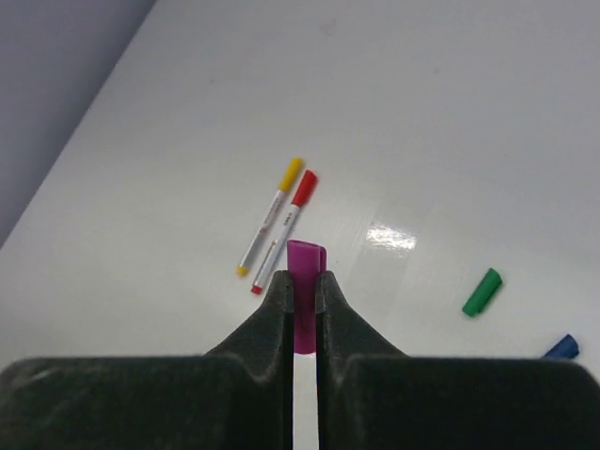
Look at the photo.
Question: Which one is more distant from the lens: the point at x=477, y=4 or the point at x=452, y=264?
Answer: The point at x=477, y=4

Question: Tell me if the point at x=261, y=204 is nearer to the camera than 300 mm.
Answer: Nope

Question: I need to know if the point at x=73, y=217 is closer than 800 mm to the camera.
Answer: Yep

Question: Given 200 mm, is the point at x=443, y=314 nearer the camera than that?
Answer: Nope

